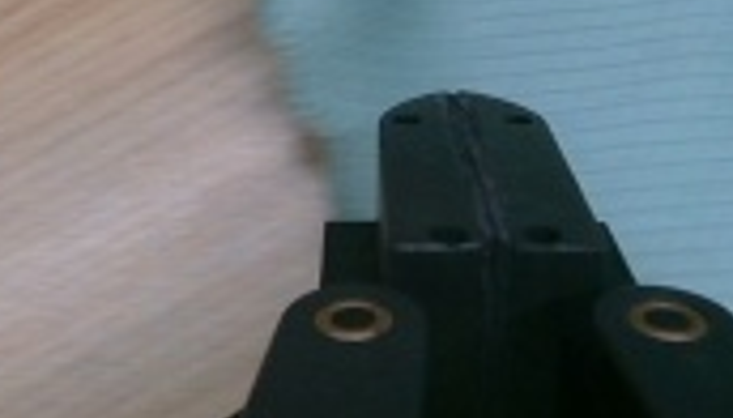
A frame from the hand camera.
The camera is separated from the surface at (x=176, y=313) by 12.5 centimetres.
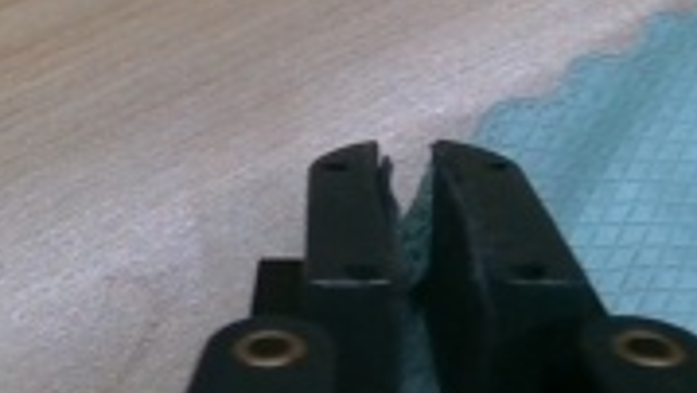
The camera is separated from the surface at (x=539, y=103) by 12.0 centimetres.
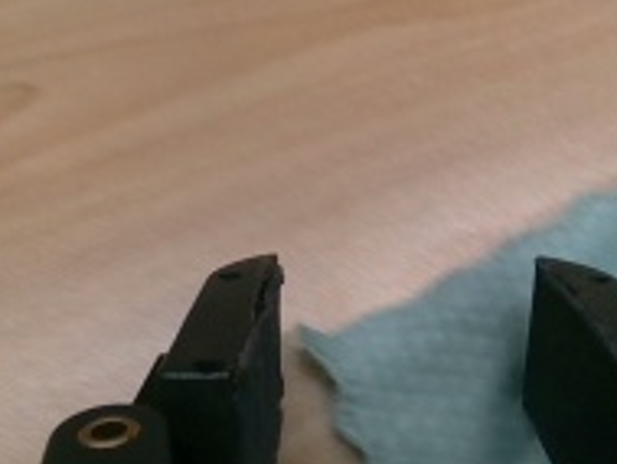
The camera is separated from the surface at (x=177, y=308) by 11.8 centimetres.
